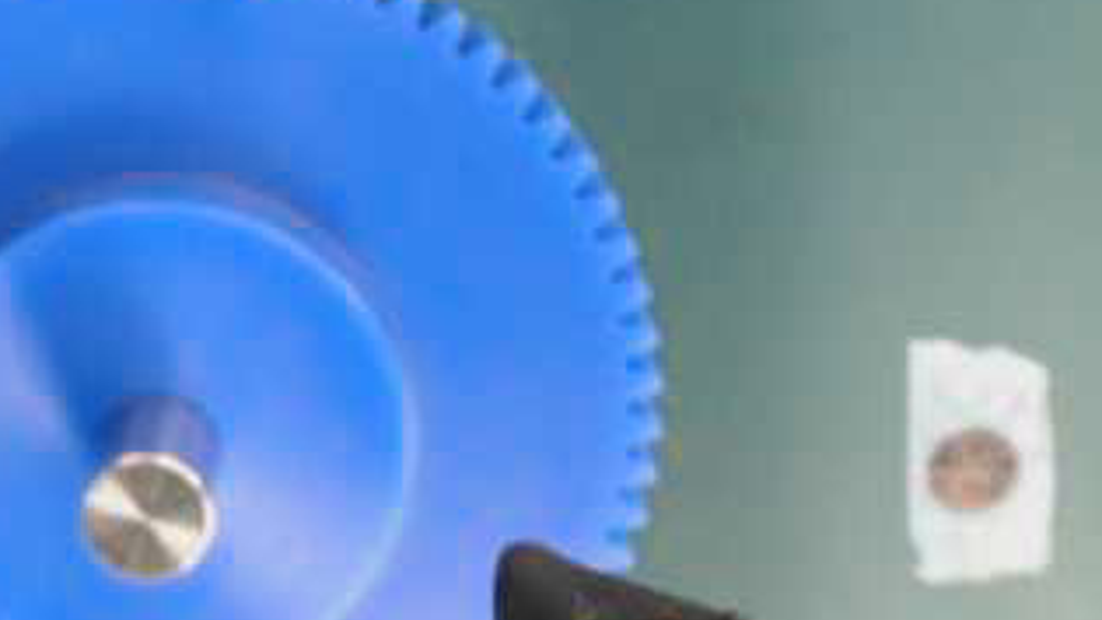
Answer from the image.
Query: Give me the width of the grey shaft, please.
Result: About 11 mm.
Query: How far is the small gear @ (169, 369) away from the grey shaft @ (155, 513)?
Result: About 21 mm.
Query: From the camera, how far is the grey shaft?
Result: About 207 mm.
